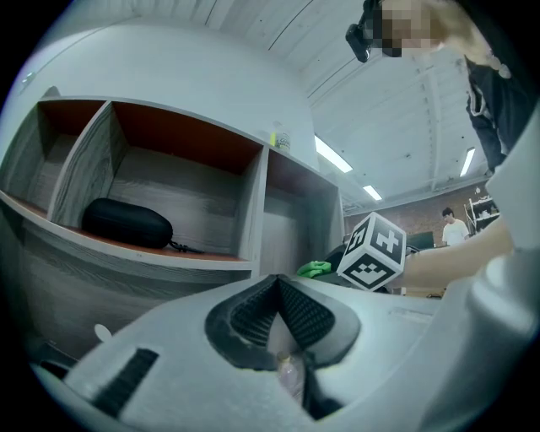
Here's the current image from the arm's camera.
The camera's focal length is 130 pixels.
Prompt: What distance is point x=368, y=278 from the camera at? (in m) Digits only.
Response: 0.136

Prompt: From this vantage point, how far off is point x=308, y=176? (in m) Digits only.
Response: 0.315

Prompt: How far is point x=339, y=211 away from point x=232, y=150? (in m) Digits only.
Response: 0.318

